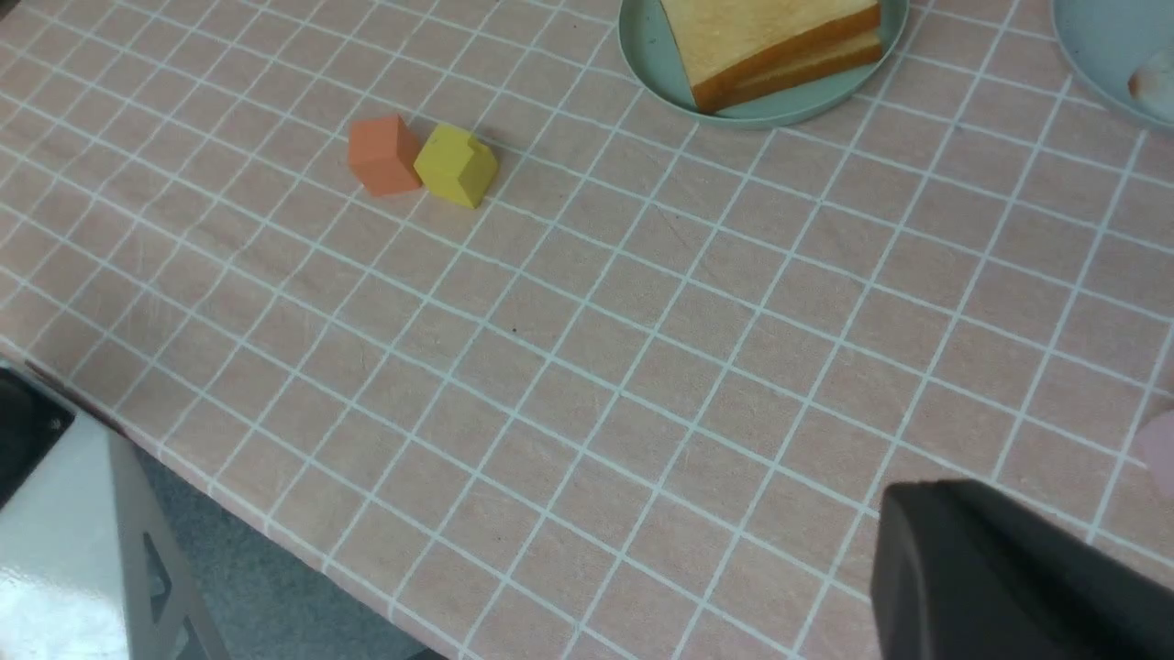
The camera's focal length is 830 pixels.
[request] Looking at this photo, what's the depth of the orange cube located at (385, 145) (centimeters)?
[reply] Around 52.3 centimeters
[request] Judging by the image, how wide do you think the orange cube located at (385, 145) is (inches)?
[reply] Around 1.8 inches
